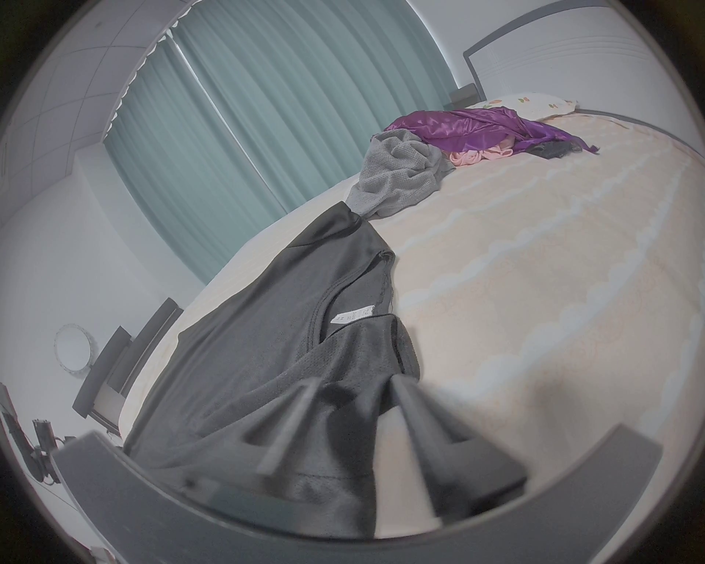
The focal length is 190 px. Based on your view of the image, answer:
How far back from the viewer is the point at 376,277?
0.185 m

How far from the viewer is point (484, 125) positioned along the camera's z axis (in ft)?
0.863

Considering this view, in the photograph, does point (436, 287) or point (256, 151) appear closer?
point (436, 287)

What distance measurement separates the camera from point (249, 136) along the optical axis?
1.166 metres

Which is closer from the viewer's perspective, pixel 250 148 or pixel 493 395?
pixel 493 395

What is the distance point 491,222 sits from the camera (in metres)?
0.158

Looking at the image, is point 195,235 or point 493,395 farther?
point 195,235

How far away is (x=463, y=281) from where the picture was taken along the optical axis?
5.18 inches

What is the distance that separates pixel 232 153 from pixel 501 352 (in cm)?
194.6

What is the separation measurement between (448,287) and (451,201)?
0.157m

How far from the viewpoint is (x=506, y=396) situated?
6.8 centimetres

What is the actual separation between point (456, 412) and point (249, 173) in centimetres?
187.3

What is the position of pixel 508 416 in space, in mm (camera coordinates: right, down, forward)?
(72, 62, 61)

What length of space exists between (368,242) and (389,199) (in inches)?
3.53

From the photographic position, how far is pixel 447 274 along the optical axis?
0.477 ft

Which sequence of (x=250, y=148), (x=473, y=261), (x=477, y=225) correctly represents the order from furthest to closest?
(x=250, y=148) → (x=477, y=225) → (x=473, y=261)

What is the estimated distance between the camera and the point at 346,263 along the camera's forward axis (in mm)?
234

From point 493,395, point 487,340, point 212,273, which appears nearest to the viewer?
point 493,395

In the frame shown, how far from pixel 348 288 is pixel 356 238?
0.299 feet

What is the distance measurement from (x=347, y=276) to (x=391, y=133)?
0.278m

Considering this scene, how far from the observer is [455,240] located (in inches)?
6.58

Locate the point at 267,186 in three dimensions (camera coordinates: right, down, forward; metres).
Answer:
(-0.721, -0.815, 1.436)

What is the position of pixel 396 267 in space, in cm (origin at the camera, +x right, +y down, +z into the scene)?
(4.4, -1.5, 18.6)
